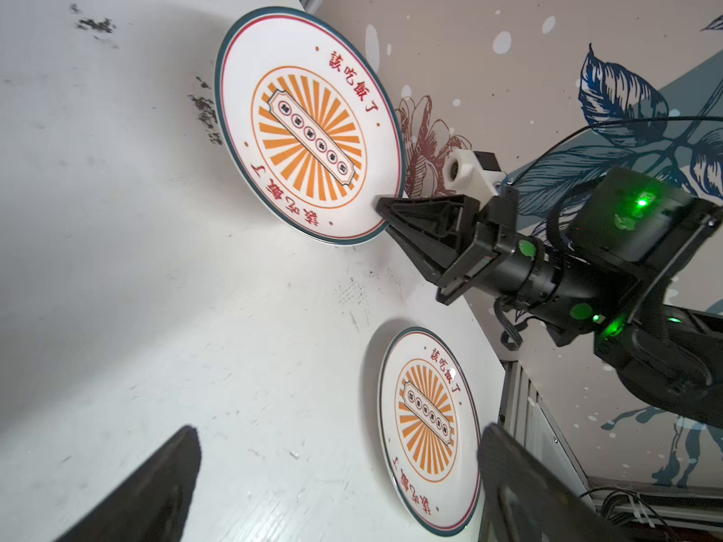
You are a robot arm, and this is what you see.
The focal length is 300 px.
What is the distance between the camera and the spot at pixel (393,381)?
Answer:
315 millimeters
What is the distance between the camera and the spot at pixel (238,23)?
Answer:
197 millimeters
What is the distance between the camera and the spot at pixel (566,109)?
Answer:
416 millimeters
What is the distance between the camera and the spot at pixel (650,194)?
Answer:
223 millimeters
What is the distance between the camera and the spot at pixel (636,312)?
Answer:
236 millimeters
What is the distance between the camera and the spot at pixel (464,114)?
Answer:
475 millimeters
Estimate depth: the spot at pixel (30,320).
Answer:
141 millimeters
